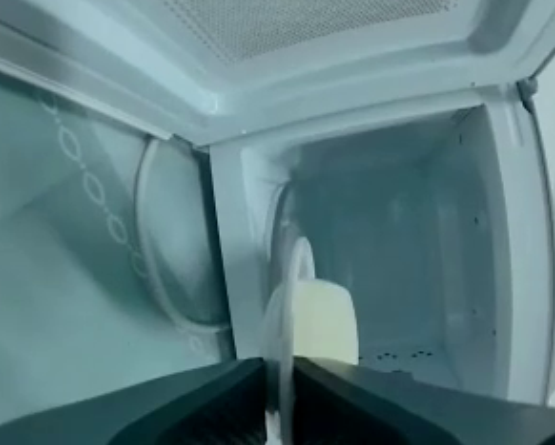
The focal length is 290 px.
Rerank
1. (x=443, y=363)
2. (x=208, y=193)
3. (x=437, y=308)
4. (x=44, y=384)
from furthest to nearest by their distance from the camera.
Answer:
1. (x=437, y=308)
2. (x=443, y=363)
3. (x=208, y=193)
4. (x=44, y=384)

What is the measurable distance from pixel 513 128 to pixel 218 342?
0.904ft

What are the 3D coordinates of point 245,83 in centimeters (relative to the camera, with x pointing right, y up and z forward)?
(-1.8, 7.8, 15.2)

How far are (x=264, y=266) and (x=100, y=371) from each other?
136 mm

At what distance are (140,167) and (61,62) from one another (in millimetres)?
87

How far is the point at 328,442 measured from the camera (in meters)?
0.077

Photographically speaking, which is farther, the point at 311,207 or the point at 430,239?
the point at 311,207

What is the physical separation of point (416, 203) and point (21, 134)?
1.433 ft

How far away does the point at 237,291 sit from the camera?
0.736ft

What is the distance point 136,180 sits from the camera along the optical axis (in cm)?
17.3

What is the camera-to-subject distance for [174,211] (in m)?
0.206

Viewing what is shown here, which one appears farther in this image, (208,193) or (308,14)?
(208,193)

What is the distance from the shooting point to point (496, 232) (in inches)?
6.80

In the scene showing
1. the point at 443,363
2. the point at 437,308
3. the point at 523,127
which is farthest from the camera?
the point at 437,308

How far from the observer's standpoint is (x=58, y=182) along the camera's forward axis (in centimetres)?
12.2

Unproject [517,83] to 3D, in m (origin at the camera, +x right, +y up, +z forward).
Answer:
(0.160, 0.092, 0.147)

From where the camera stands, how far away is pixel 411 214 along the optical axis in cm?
40.3

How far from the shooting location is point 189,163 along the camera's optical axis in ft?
0.739

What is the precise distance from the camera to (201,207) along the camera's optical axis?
237 millimetres

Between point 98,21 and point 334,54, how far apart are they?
4.27 inches

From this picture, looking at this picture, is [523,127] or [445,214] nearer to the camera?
[523,127]

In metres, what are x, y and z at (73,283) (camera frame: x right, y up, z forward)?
(-0.101, -0.031, 0.124)

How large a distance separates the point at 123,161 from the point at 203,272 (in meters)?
0.108
